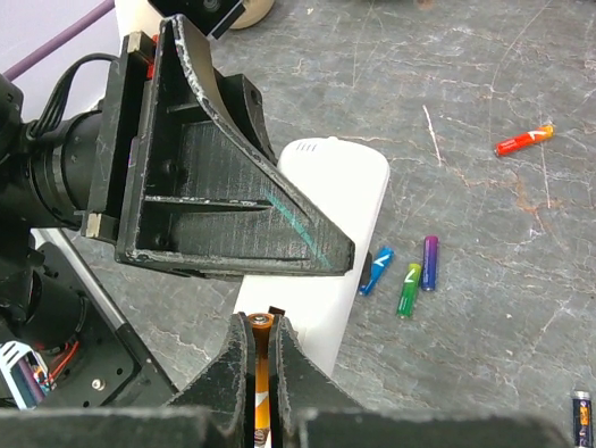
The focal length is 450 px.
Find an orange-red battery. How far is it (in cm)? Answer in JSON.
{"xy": [545, 131], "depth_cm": 34.8}
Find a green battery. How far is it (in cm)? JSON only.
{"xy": [411, 283], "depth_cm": 33.3}
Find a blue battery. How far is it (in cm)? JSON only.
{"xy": [386, 255], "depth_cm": 34.9}
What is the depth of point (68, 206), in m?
0.21
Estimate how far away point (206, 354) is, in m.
0.37
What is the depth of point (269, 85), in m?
0.48
